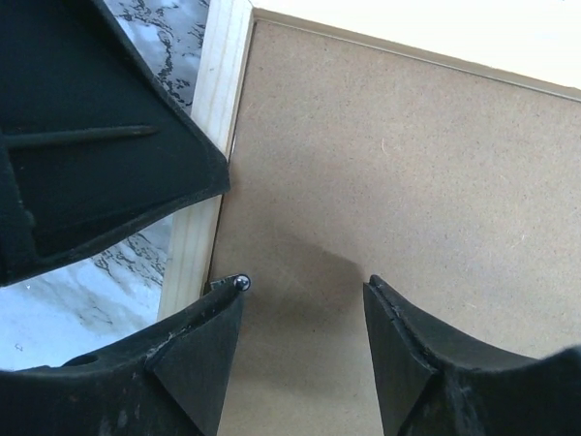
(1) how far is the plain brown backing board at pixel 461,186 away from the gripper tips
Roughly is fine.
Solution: Approximately 3 inches.
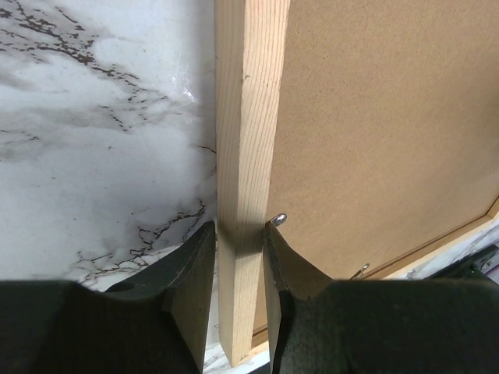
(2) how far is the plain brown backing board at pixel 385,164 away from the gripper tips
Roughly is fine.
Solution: Approximately 4 inches.
